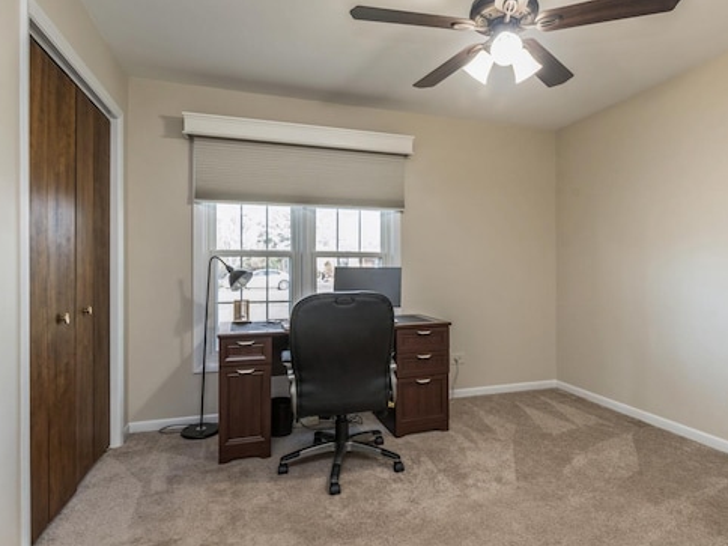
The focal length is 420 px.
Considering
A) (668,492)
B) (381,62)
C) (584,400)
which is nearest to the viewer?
(668,492)

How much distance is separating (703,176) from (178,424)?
13.7ft

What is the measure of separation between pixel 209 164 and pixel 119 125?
0.60 metres

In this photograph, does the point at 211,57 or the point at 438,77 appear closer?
the point at 438,77

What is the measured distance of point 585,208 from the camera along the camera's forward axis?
3.76m

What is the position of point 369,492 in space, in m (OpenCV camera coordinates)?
(0.04, 1.17, 2.28)

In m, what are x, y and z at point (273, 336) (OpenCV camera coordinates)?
(-0.57, 0.40, 2.77)

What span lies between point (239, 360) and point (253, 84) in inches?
80.6

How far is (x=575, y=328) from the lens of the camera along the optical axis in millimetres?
3904

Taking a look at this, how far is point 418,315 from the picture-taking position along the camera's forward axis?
374 cm

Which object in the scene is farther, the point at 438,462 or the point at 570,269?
the point at 570,269

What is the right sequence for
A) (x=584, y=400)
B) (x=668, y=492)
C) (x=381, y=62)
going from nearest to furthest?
(x=668, y=492) < (x=381, y=62) < (x=584, y=400)

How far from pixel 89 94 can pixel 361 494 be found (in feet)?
8.87

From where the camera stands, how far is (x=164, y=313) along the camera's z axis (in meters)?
3.29

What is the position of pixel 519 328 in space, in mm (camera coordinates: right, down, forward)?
(1543, 545, 4056)

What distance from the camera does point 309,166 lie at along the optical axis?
346 cm

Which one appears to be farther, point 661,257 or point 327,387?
point 661,257

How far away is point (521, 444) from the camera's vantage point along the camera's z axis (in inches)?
110

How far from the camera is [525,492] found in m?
2.20

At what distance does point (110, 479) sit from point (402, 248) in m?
2.55

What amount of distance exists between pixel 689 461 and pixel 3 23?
3.98 m

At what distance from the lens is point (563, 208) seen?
404 cm

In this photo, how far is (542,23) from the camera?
1773 mm
